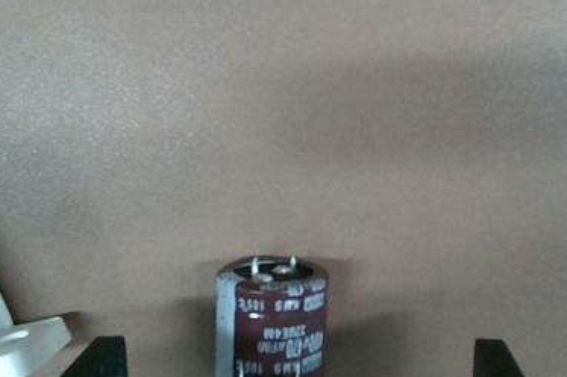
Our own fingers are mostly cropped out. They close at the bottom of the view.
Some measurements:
What two moves in the plane normal to the approach direction would put the TCP in line with the electrolytic capacitor (meters)? Positive means right and down.
-0.006, -0.011
